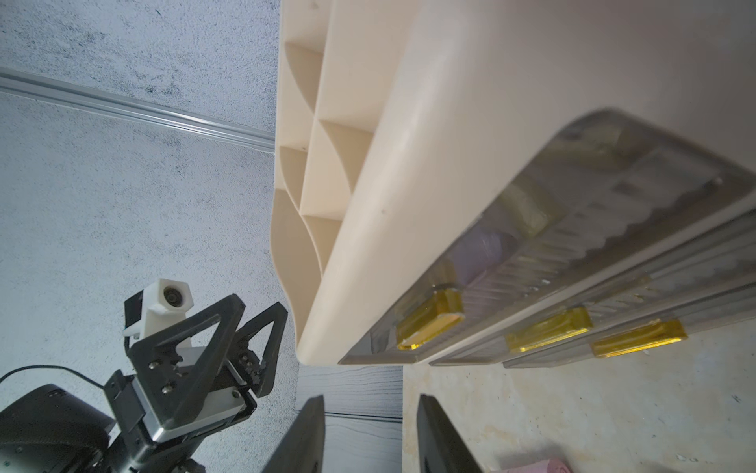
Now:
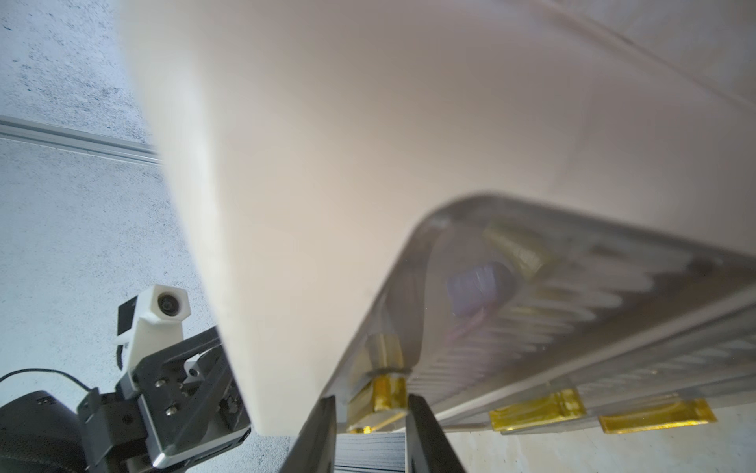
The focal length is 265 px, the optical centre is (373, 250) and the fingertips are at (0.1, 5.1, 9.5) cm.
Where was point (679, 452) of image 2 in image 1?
[650, 373]
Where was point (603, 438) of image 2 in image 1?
[587, 369]
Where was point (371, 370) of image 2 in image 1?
[434, 285]
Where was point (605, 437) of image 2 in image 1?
[590, 367]
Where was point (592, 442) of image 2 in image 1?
[577, 373]
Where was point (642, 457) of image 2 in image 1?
[618, 380]
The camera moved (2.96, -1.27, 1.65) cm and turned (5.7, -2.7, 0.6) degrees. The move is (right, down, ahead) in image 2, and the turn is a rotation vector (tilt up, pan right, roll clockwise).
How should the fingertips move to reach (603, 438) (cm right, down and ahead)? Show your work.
In image 1: (587, 369)
Lens distortion: small, but non-square pixels can throw off triangulation
Depth by eye: about 20.4 cm
Right of the camera: about 17.8 cm
Down from the camera: about 13.5 cm
From the fingertips = (right, down, depth) - fingertips = (17.8, 13.5, 20.4) - (0.1, 5.1, 9.5) = (17.7, 8.4, 10.9) cm
Between the fingers? no
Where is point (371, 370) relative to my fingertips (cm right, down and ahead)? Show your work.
In image 1: (434, 285)
Lens distortion: small
Without the rotation = (434, 285) rotated by (-5.7, 2.7, -0.6) degrees = (449, 312)
Parallax in x = 449 - 371 = 78 px
Pixels from centre = 449 - 373 = 76 px
Depth = (focal length * move right - pixels from centre * move ahead) / parallax = (265 * 2.96 - 76 * 1.65) / 78 = (784.4 - 125.4) / 78 = 659 / 78 = 8.4 cm
Right of the camera: about -0.1 cm
Down from the camera: about 3.6 cm
From the fingertips = (right, down, depth) - fingertips = (-0.1, 3.6, 8.4) - (0.1, 5.1, 9.5) = (-0.2, -1.5, -1.1) cm
Between the fingers? no
